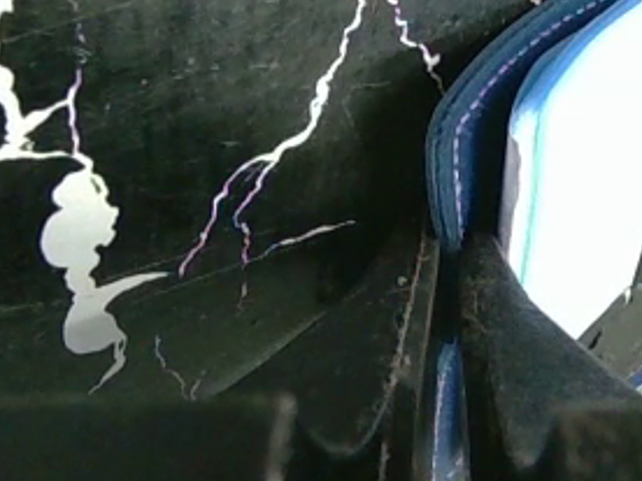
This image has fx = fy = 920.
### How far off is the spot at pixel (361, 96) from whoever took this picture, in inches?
roughly 4.7 in

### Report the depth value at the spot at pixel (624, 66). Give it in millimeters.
roughly 139 mm

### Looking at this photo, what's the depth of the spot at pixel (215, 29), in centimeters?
roughly 9.7 cm

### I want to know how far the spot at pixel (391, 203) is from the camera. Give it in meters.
roughly 0.141 m

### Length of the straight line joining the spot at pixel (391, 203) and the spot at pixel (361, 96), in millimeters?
roughly 26 mm

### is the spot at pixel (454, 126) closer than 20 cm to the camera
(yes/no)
yes

